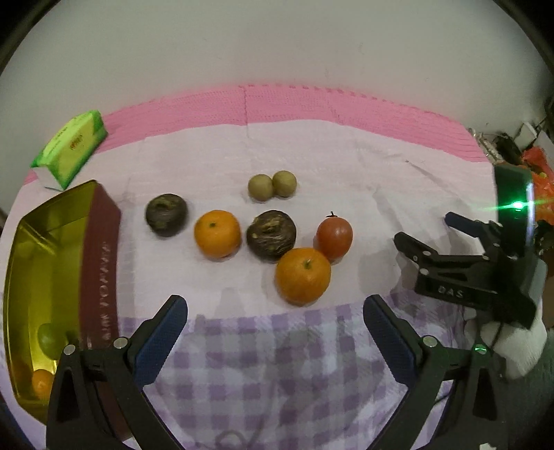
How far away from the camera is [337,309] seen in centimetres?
15.9

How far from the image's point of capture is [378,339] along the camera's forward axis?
3.34 inches

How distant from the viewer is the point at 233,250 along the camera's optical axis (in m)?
0.17

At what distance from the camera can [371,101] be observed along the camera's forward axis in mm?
345

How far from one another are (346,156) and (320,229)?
5.26 inches

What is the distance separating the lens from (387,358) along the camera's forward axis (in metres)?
0.07

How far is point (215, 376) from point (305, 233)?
0.14m

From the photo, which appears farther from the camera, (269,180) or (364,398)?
(269,180)

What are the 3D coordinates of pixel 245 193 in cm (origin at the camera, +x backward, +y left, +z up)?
(-20.8, 3.0, 4.2)

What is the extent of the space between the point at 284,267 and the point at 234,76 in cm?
37.0

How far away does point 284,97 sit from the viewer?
0.32 m

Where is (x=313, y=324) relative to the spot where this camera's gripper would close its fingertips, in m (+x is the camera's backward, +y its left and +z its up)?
(-0.022, -0.029, -0.033)

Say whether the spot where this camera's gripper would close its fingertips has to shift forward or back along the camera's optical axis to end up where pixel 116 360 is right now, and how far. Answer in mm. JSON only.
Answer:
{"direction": "back", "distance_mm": 80}

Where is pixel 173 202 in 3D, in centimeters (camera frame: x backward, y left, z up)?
(-17.2, 9.0, 2.9)

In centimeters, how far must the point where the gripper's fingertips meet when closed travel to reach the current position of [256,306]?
3.6

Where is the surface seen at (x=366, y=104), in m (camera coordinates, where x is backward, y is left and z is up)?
(-0.335, -0.178, 0.259)

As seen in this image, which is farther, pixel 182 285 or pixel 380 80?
pixel 380 80

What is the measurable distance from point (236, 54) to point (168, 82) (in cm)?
13.9

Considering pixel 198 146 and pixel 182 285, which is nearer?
pixel 182 285

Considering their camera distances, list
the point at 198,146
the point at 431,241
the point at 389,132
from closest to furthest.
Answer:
1. the point at 431,241
2. the point at 198,146
3. the point at 389,132

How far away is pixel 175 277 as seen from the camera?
0.532ft

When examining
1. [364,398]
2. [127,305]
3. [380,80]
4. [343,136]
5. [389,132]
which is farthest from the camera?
[380,80]

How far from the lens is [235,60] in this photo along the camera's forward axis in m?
0.28

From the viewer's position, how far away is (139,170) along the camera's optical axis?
21.8 centimetres

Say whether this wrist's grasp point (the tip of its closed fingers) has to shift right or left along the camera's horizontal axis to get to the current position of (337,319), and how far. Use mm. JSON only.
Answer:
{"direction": "right", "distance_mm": 49}

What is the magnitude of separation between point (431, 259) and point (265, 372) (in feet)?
0.51

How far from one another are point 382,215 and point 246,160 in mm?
162
